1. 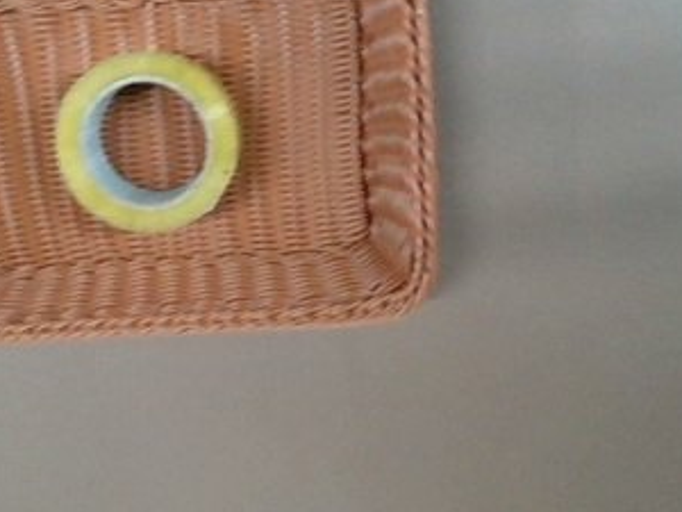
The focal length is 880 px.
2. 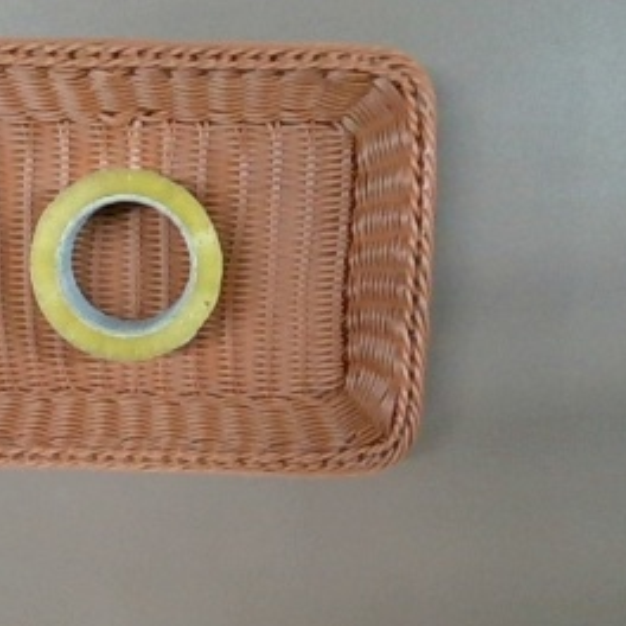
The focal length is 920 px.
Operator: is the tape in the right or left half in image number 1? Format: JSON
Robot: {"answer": "left"}
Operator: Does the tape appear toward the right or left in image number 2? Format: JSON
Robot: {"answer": "left"}
